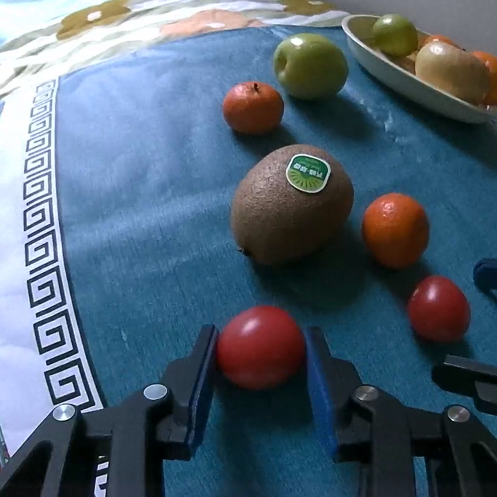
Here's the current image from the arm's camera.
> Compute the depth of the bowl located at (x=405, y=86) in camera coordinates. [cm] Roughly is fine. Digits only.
21
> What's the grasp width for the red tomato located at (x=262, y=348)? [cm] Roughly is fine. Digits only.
3
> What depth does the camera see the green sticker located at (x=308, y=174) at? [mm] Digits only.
126
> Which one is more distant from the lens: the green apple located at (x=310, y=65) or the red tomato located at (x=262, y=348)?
green apple
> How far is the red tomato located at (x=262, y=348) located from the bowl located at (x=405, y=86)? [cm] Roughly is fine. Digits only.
24
